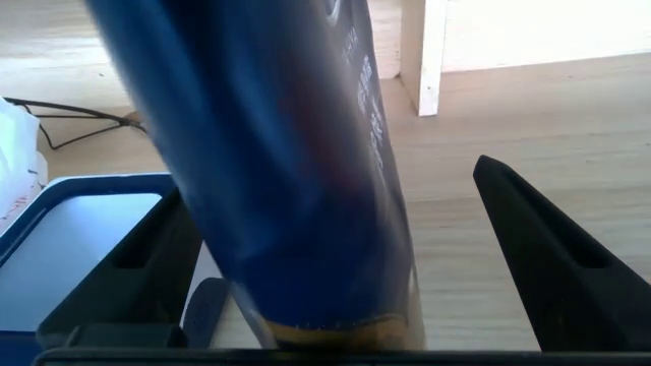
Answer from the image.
8 centimeters: is pixel x=38, y=210 farther than that from the camera? Answer in JSON. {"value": true}
From the scanner at x=71, y=224, how far is pixel x=612, y=148? (Unit: centimetres) Answer in JSON. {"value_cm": 33.2}
distance camera the scanner at x=71, y=224
(Unit: centimetres) Answer in JSON. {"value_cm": 16.3}
